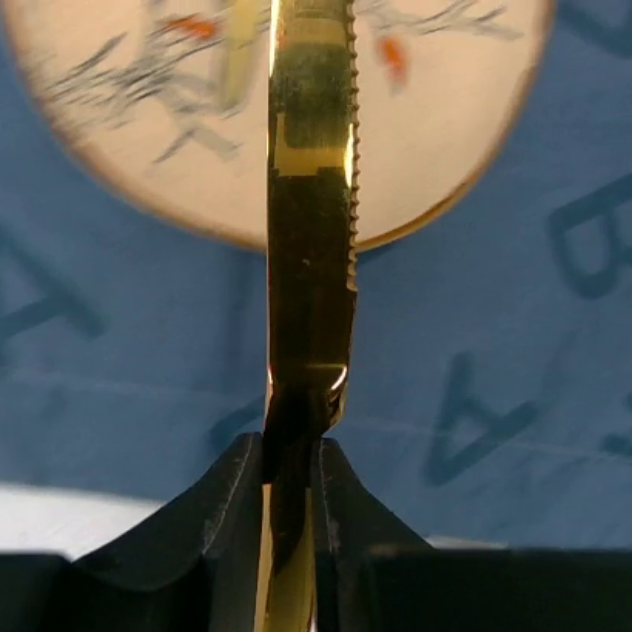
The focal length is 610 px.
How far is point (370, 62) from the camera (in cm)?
23.6
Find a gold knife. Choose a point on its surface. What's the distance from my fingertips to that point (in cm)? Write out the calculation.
Where the fingertips would meet: pixel (288, 448), depth ≈ 14.9 cm
Gold knife: pixel (312, 154), depth ≈ 11.7 cm
Ahead = object depth − fingertip depth = 11.7 − 14.9 = -3.2 cm
Right of the fingertips ≈ 0.6 cm
Down from the fingertips ≈ -6.1 cm
Distance = √(ahead² + right² + down²) = √((-3.2)² + 0.6² + (-6.1)²) = 6.9 cm
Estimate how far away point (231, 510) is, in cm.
9.5
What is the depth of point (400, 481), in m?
0.28
